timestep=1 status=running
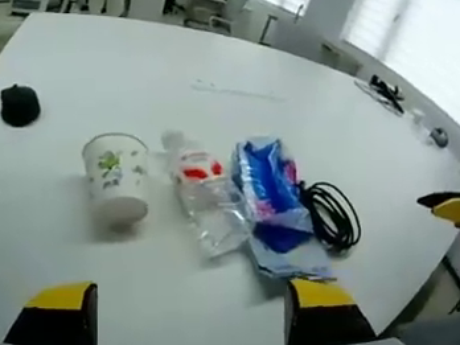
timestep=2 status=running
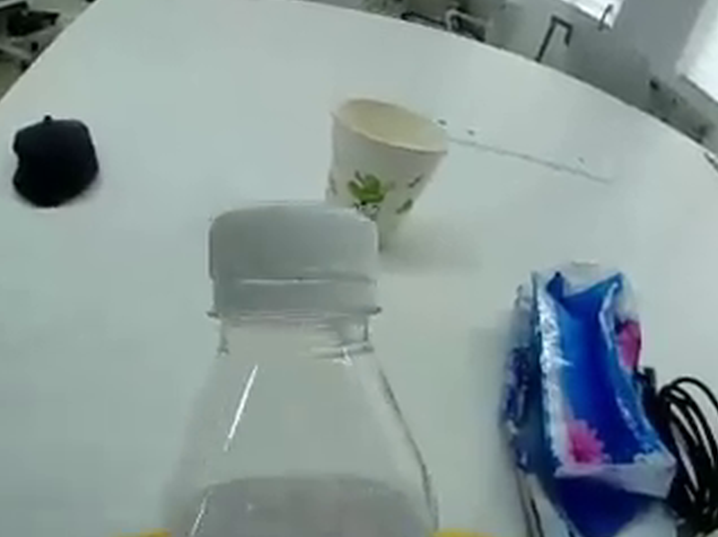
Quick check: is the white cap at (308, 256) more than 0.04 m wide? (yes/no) no
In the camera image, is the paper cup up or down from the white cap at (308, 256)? up
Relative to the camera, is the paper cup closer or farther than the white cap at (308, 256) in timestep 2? farther
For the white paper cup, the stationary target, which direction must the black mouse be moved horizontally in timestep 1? right
